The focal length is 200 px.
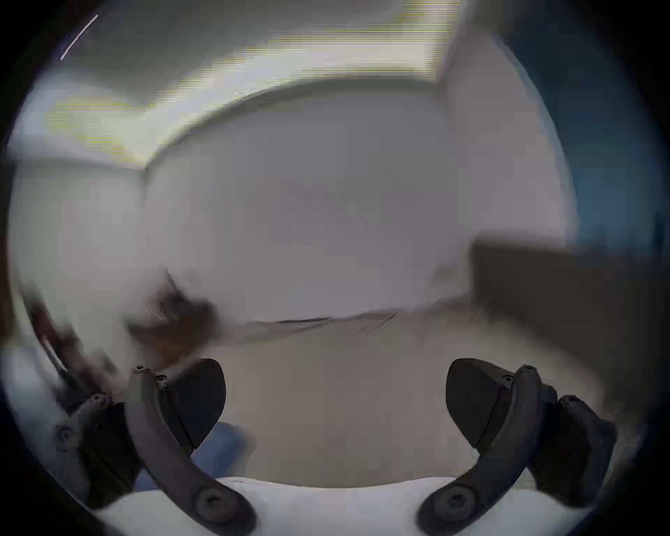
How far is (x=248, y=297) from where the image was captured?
156.5 centimetres

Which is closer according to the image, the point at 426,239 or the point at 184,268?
the point at 426,239

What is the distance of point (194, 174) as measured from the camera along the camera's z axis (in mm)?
1457

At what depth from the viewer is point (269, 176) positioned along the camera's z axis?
53.91 inches

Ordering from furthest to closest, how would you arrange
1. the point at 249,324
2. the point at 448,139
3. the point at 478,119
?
1. the point at 249,324
2. the point at 448,139
3. the point at 478,119

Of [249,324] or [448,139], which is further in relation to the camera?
[249,324]

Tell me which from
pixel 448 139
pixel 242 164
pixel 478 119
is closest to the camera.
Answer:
pixel 478 119

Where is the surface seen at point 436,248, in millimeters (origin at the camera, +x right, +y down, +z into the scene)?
(714, -141, 1284)

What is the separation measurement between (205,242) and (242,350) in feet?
3.35

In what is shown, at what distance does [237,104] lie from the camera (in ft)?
3.88

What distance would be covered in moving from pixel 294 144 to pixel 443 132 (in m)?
1.15

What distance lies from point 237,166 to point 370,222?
118.2cm

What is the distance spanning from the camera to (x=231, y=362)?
1.03 m

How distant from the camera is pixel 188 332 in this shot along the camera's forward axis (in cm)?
128.8

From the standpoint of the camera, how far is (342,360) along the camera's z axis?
35.73 inches

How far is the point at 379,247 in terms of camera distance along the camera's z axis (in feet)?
4.41

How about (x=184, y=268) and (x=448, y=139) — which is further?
(x=184, y=268)

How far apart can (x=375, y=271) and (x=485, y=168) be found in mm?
1035

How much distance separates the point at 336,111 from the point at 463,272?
5.116ft

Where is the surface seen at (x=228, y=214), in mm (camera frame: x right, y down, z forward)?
(-891, -451, 1465)

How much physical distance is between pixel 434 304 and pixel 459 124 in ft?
4.49

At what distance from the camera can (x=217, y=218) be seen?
1486 millimetres

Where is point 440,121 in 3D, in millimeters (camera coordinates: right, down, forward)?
(822, -1138, 1122)
